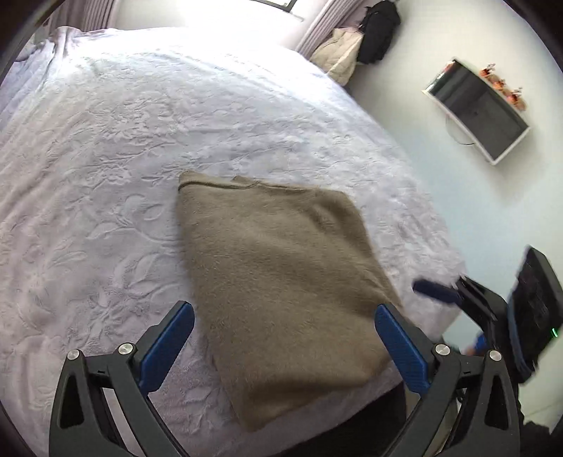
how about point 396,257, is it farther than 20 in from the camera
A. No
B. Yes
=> A. No
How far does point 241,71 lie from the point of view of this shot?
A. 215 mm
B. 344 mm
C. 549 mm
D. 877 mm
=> C. 549 mm
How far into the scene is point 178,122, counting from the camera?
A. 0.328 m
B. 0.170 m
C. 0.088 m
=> A. 0.328 m
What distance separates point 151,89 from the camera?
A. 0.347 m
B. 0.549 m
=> A. 0.347 m
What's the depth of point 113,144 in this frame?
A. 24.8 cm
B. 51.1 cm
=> A. 24.8 cm
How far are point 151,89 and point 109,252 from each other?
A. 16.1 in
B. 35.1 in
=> A. 16.1 in
